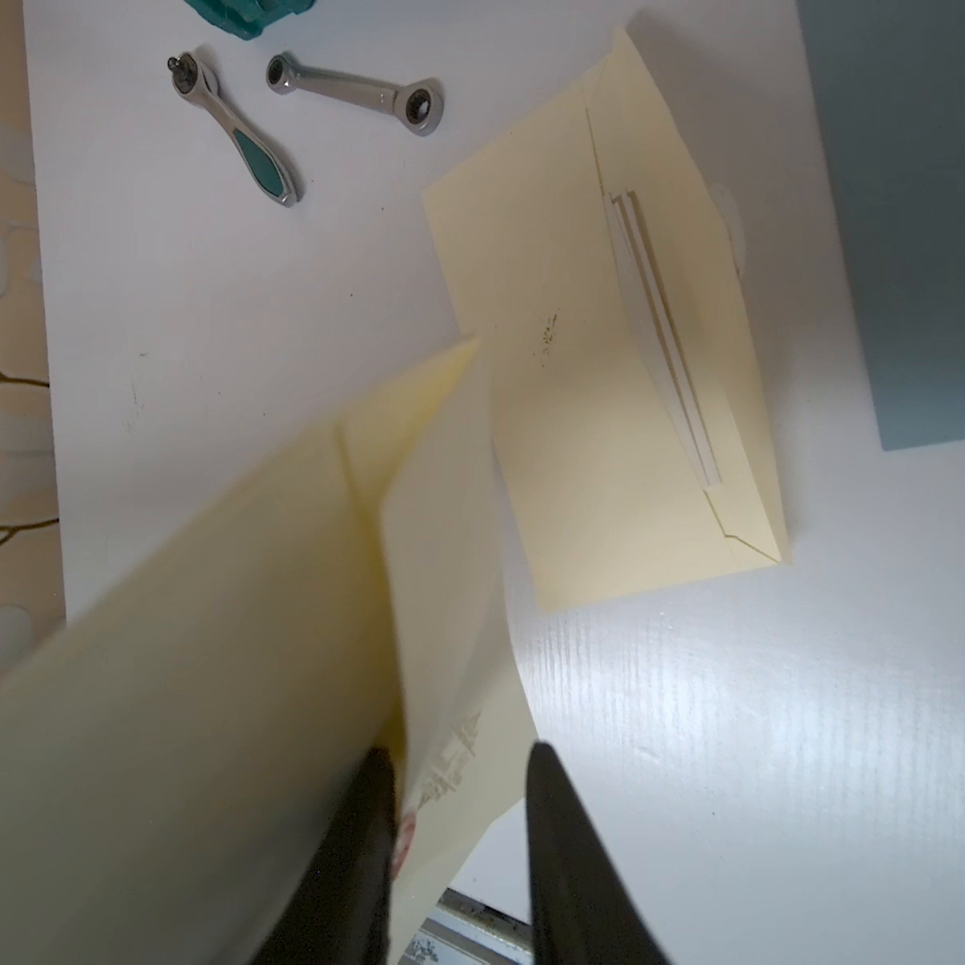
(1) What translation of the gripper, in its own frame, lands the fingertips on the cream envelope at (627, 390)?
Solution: right: 7.7 cm, up: 0.9 cm, forward: 17.5 cm
